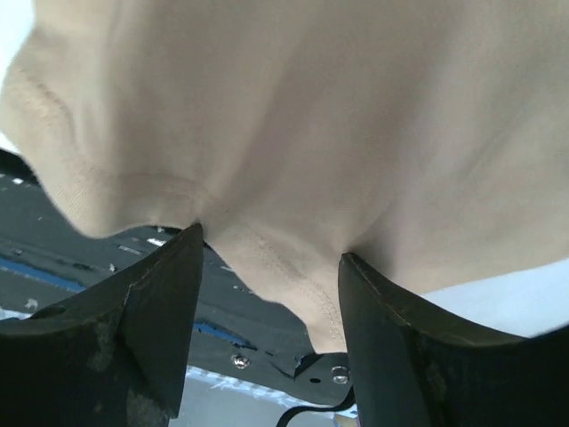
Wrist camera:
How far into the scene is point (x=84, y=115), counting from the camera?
11.3 centimeters.

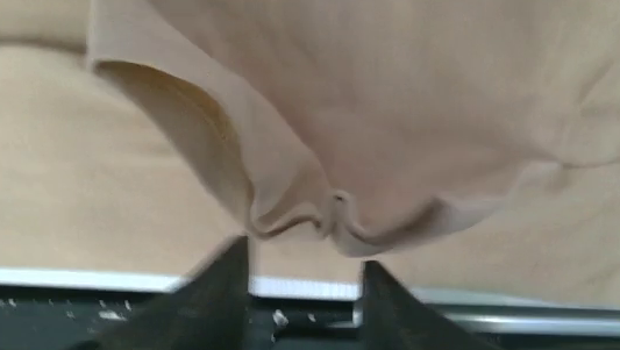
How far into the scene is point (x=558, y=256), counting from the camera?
23.1 centimeters.

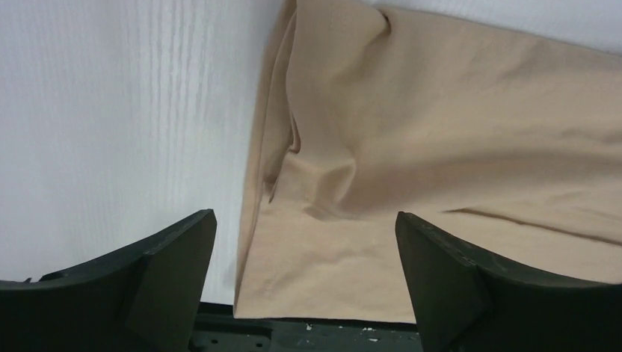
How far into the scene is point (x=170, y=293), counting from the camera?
10.3 centimeters.

